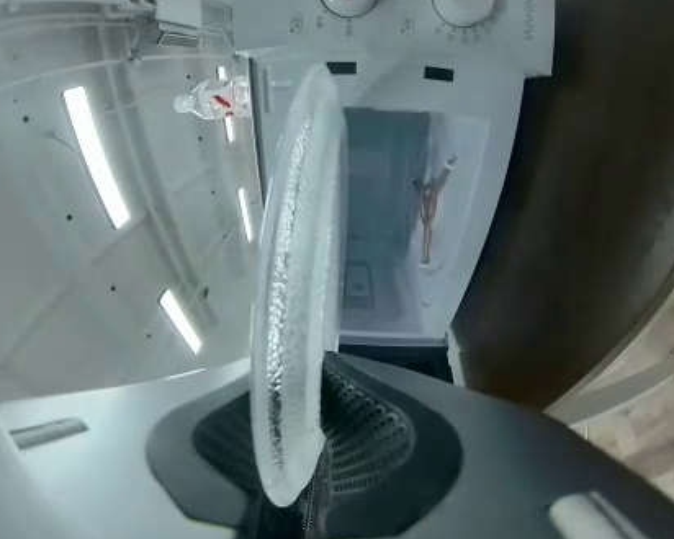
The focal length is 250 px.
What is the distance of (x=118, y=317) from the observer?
252.7cm

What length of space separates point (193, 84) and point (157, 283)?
132.38 inches

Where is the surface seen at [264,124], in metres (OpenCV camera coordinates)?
(-0.059, -0.118, 0.176)

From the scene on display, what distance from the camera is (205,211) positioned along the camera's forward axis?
420.3 cm

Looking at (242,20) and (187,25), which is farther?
(187,25)

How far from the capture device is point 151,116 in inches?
93.68

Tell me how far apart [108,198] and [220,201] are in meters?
3.289

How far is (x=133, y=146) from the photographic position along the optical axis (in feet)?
7.354

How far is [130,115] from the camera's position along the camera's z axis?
199.8 centimetres

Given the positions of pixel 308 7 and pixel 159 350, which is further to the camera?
pixel 159 350

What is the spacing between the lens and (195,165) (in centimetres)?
363.4

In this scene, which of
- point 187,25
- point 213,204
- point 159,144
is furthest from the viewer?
point 213,204

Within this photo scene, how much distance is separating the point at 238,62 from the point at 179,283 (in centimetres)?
454.9

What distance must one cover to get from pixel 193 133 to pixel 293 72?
14.896 feet

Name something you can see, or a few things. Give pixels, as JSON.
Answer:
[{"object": "plate", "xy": [290, 285]}]

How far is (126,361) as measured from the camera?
2.678 meters

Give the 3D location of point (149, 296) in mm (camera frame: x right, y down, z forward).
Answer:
(-2746, 474, 3096)

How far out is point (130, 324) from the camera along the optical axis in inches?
107.72
